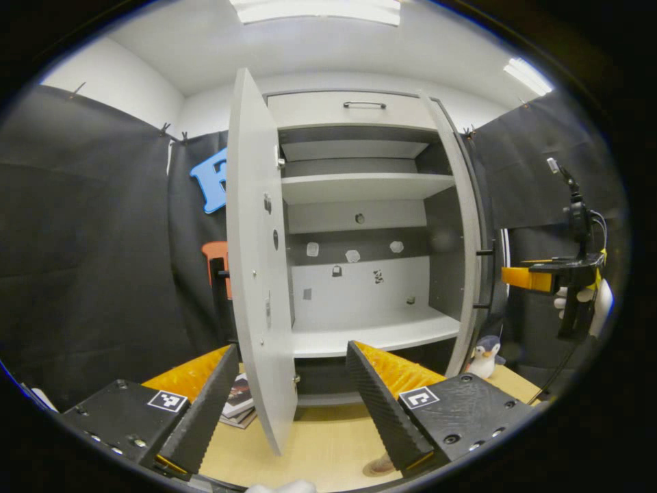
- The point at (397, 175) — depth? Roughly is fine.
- 48 centimetres, roughly.
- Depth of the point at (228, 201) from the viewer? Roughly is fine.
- About 19 centimetres from the camera.
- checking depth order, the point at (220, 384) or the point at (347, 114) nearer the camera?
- The nearer one is the point at (220, 384).
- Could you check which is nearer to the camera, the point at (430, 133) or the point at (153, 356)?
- Closer: the point at (430, 133)
